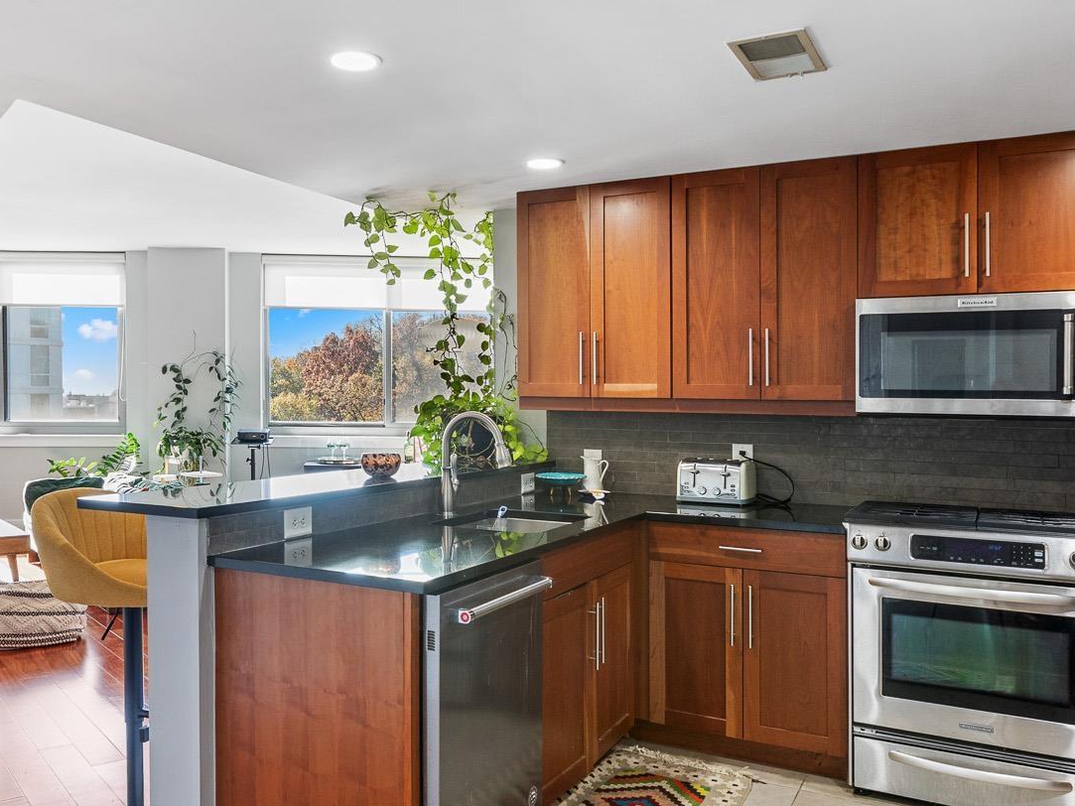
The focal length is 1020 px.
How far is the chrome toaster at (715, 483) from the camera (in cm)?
401.6
